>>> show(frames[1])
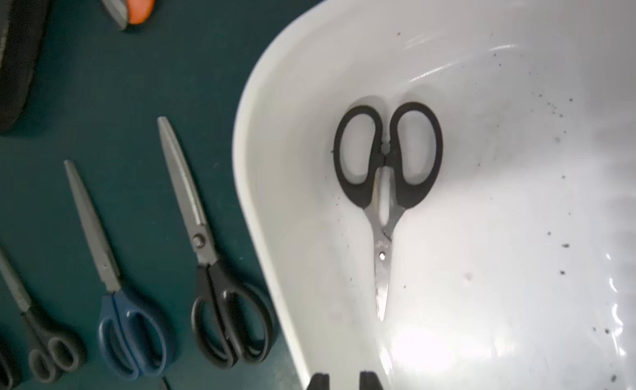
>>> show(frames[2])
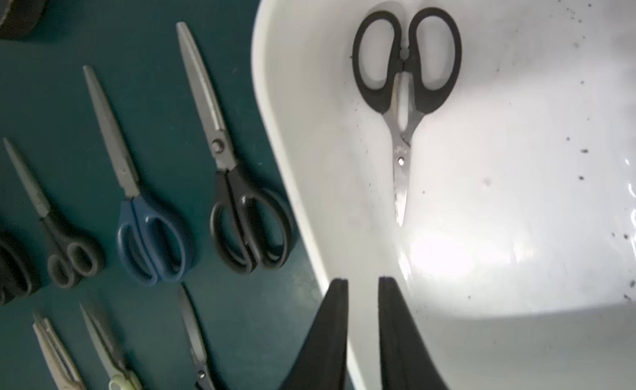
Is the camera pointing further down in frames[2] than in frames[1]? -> yes
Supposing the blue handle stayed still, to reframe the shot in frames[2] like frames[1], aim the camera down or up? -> up
